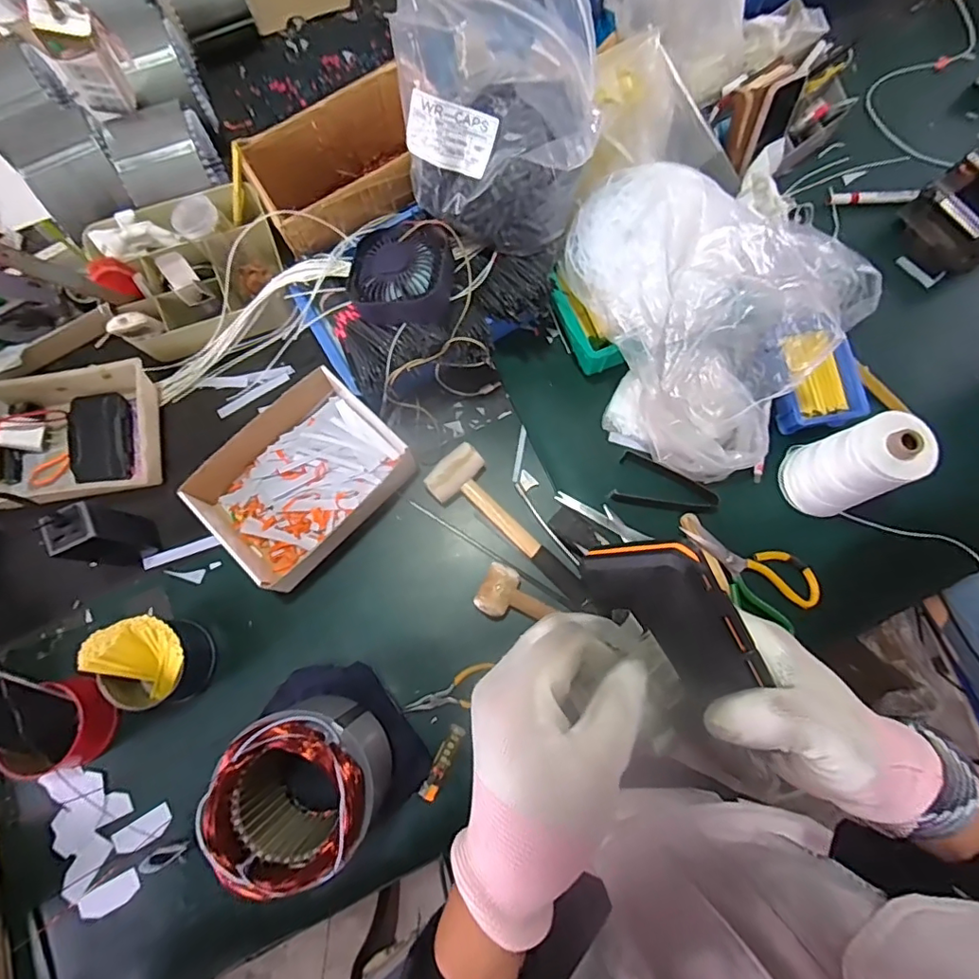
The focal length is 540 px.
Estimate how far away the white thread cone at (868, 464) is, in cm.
66.2
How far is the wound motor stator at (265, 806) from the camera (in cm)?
57.2
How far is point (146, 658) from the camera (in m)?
0.601
